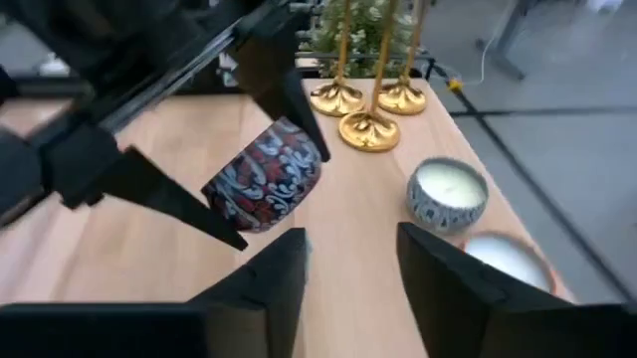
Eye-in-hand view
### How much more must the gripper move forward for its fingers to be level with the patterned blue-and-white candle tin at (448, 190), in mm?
140 millimeters

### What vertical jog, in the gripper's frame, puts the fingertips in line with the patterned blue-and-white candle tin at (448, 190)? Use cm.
down: 4.0 centimeters

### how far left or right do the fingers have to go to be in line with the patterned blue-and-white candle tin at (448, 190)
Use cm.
right: 9.1 centimeters

